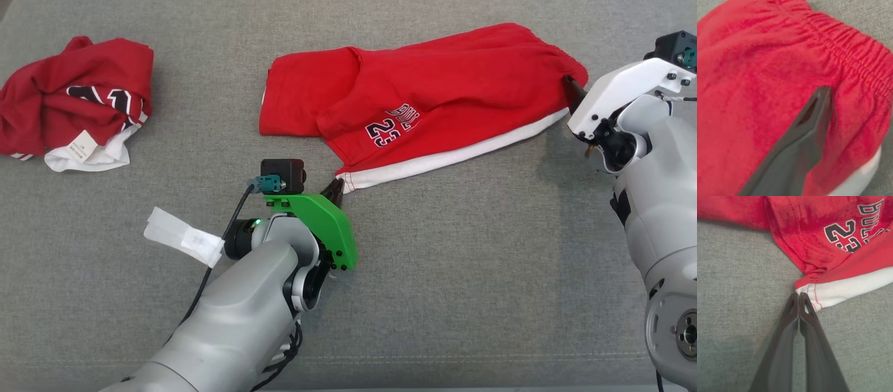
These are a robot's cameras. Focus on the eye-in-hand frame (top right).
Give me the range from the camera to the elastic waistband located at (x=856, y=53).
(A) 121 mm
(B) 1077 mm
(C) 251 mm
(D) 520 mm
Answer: (A)
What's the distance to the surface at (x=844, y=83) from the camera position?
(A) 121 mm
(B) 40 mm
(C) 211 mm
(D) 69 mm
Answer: (A)
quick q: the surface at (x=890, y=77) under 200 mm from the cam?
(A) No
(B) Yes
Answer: (B)
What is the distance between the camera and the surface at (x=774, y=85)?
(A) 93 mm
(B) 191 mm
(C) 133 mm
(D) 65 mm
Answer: (C)
